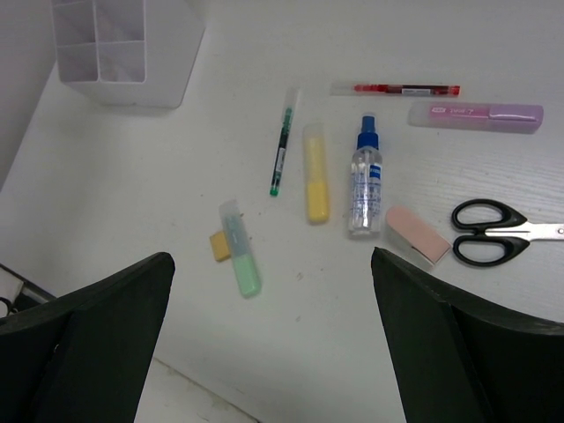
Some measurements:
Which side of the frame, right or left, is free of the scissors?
left
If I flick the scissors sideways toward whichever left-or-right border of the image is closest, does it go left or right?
right
